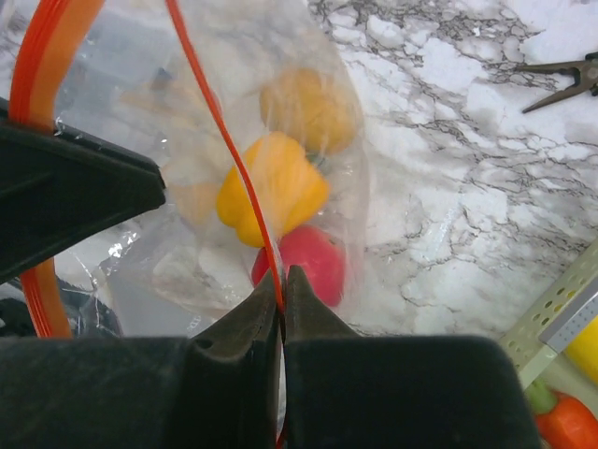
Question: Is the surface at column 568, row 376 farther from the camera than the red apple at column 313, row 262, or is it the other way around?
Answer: surface at column 568, row 376

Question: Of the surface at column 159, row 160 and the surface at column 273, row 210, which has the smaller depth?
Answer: surface at column 273, row 210

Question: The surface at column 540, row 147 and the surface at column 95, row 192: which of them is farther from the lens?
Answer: surface at column 540, row 147

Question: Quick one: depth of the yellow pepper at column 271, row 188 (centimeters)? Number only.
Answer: 27.2

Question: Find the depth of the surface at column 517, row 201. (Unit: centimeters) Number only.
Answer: 33.1

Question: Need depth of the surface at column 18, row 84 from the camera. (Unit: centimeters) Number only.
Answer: 10.2

